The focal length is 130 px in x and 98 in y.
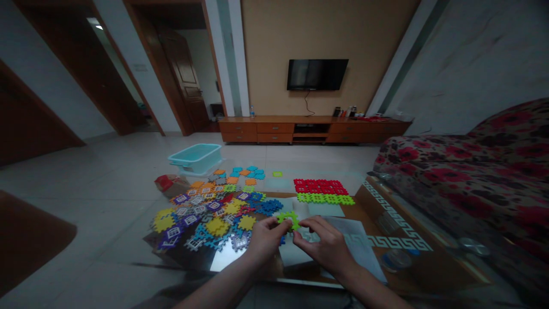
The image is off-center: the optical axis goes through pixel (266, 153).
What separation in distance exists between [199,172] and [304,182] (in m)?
0.534

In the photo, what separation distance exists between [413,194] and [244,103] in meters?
2.195

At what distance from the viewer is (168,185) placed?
101.5 cm

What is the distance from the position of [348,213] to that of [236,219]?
0.758 meters

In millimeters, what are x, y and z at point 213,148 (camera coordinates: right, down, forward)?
(-312, -40, 775)

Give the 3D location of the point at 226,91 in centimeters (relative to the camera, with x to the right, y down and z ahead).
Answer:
(-58.1, -116.0, 187.8)

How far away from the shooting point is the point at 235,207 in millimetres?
501

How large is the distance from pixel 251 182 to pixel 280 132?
4.309 feet

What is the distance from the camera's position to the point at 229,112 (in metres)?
2.093

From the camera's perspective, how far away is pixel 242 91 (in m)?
1.867

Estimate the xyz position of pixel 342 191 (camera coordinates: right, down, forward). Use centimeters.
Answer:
(33.1, 21.8, 58.3)

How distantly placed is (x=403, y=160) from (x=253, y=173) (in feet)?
3.536

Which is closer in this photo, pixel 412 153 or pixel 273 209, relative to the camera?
pixel 273 209

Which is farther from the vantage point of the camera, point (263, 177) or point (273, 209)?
point (263, 177)

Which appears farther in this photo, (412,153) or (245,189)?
(412,153)

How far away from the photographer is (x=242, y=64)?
1646 millimetres

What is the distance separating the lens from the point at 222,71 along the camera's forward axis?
1694mm

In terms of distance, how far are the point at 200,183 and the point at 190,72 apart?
2.984 meters

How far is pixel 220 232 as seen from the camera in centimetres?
41.8

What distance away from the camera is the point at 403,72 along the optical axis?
61.53 inches

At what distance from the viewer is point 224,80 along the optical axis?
1.782 meters

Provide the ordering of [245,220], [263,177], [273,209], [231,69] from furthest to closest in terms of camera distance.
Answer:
[231,69] > [263,177] > [273,209] > [245,220]

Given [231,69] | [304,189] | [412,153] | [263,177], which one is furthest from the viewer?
[231,69]
